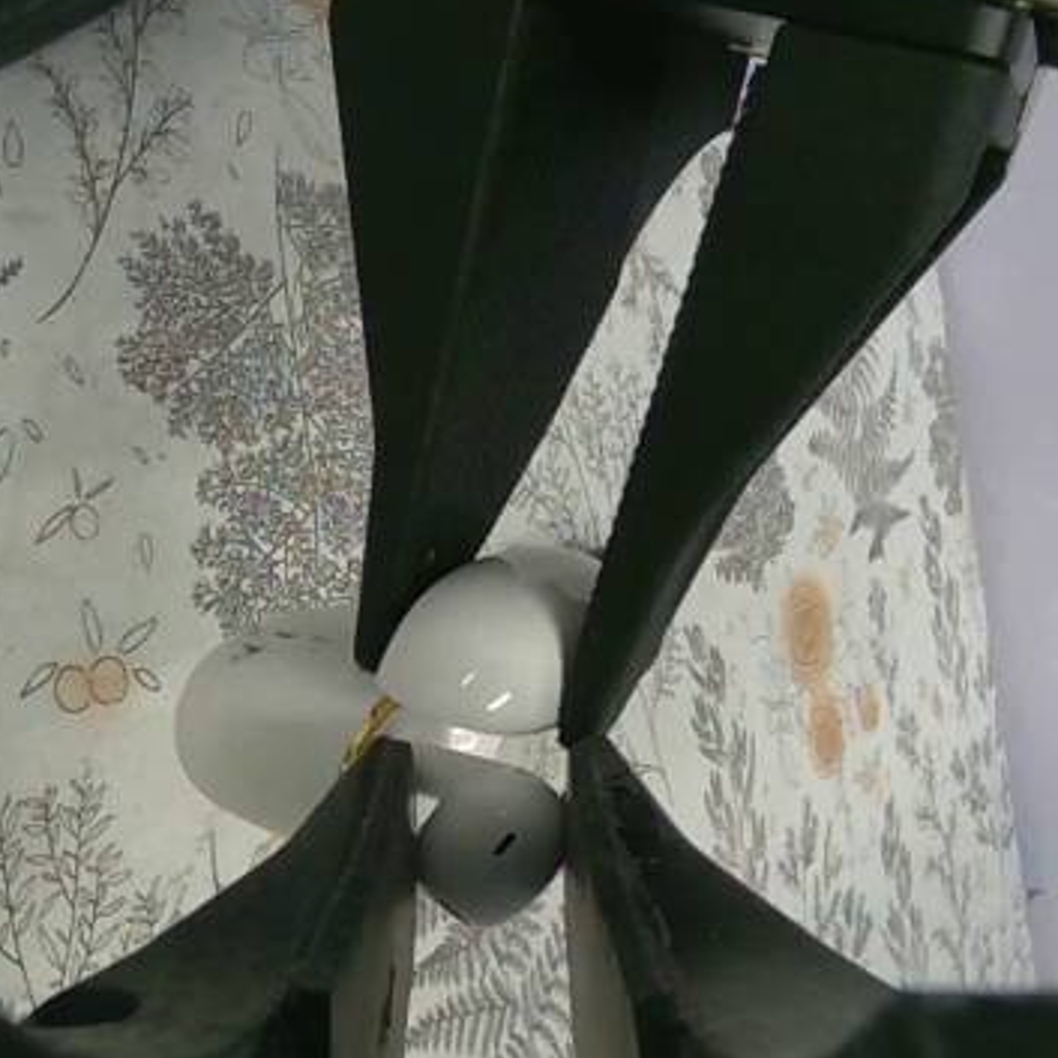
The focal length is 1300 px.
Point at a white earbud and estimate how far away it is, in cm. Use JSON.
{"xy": [487, 849], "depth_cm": 14.3}
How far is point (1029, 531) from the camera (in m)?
0.608
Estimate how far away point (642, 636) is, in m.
0.143
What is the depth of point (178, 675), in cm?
26.9
